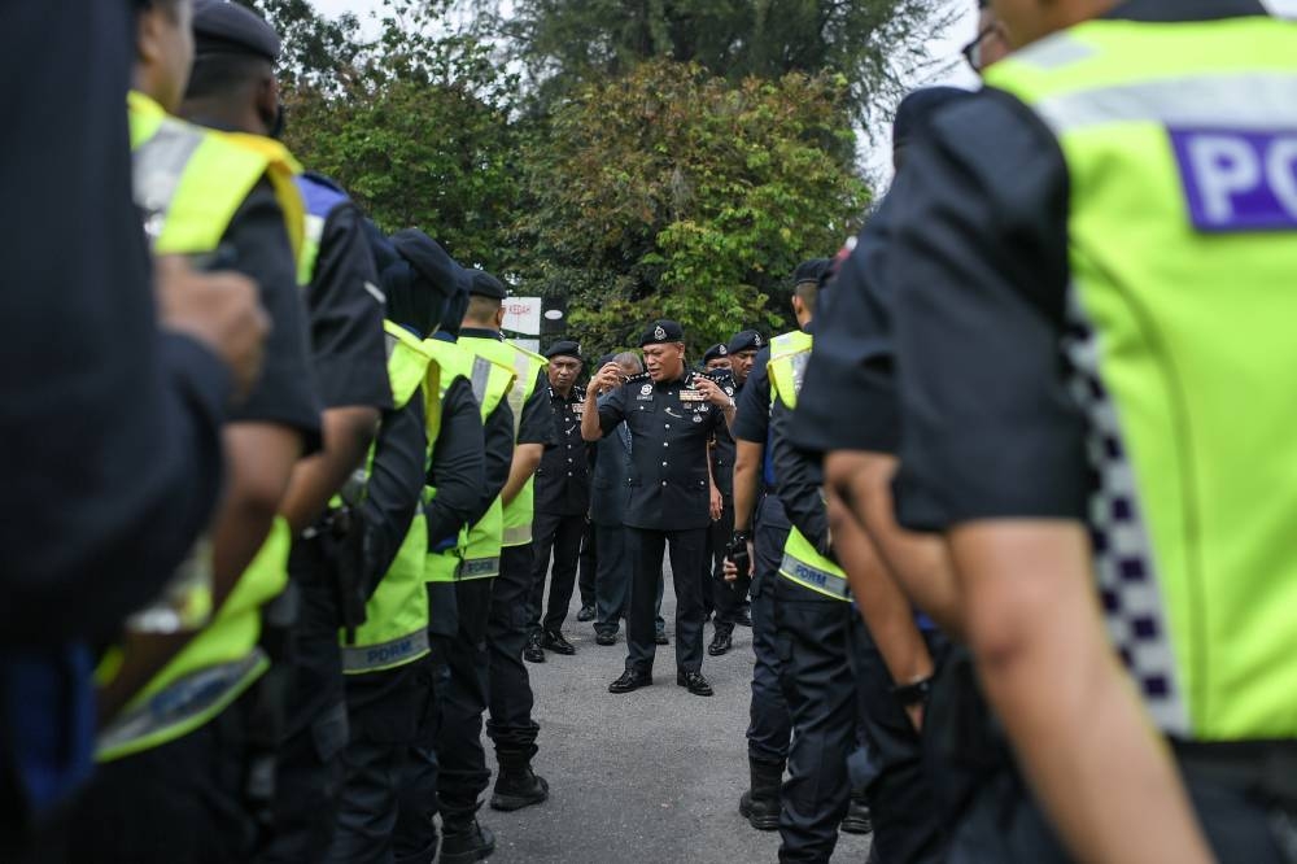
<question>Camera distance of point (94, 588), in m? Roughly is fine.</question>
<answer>about 2.6 m</answer>
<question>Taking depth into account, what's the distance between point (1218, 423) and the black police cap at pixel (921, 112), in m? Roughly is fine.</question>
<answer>about 1.6 m</answer>
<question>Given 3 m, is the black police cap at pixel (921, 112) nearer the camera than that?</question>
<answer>no</answer>
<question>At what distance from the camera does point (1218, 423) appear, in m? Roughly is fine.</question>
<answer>about 2.7 m</answer>
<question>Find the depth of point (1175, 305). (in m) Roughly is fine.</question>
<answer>about 2.7 m</answer>
